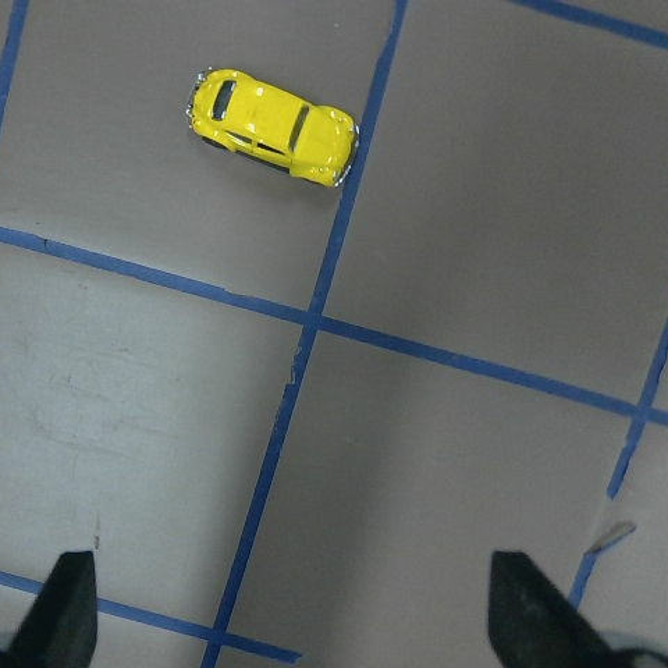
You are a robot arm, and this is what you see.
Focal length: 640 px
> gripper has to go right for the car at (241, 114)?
nope
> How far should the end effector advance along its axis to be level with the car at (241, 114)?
Around 259 mm forward.
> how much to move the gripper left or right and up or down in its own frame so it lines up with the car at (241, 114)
You'd move 10 mm left and 169 mm up.
